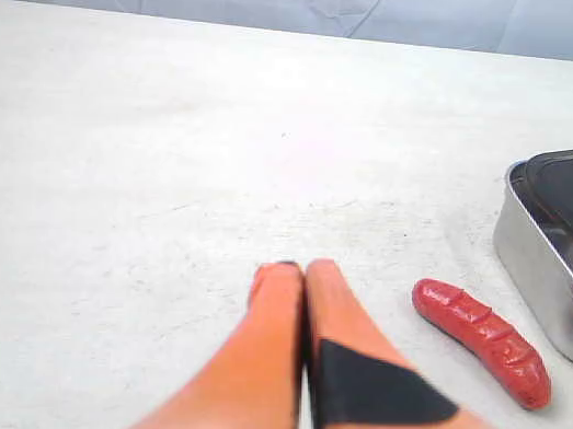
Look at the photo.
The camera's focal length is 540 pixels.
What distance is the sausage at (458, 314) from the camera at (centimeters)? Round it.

The sausage at (458, 314) sits about 33cm away.

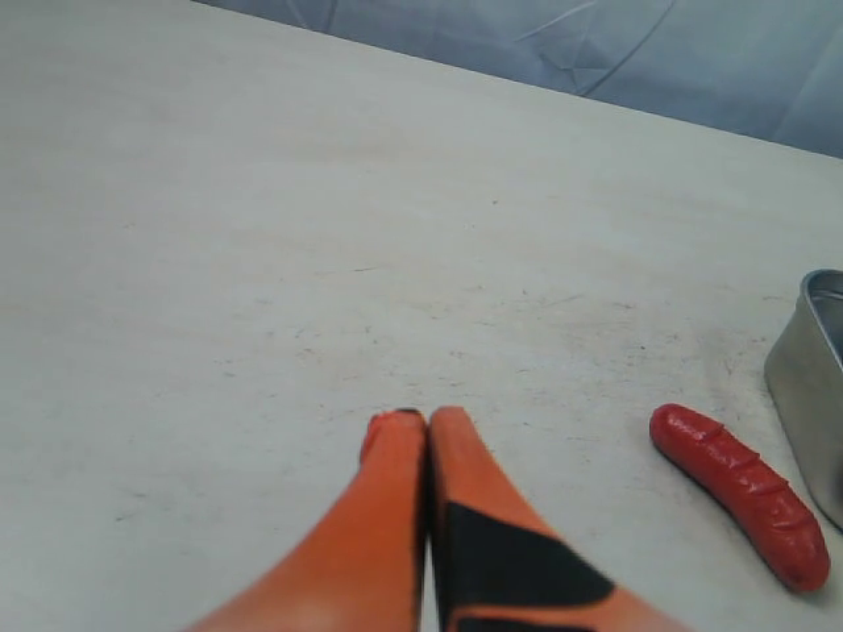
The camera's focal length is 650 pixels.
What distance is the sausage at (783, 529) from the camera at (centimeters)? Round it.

The sausage at (783, 529) sits about 28cm away.

